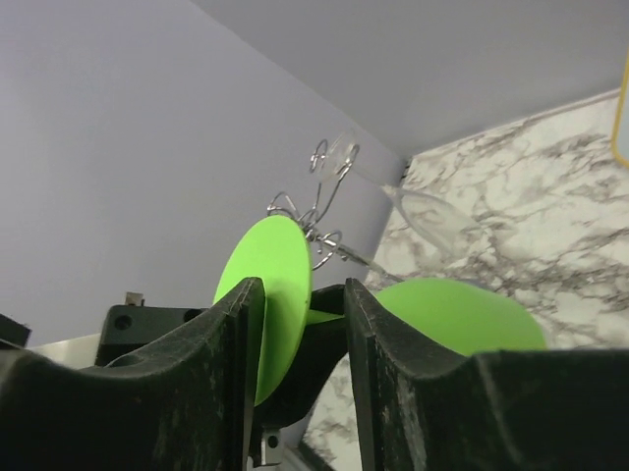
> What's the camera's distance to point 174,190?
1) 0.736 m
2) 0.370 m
1)
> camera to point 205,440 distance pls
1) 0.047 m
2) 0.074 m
2)
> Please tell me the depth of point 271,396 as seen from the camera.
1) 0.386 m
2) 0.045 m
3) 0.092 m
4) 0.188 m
4)
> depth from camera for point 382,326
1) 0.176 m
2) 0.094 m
2)
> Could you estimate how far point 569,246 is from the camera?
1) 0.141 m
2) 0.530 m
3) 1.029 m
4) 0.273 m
2)
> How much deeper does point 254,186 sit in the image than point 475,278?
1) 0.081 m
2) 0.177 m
2)
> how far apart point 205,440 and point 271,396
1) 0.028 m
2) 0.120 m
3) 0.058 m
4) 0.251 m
2)
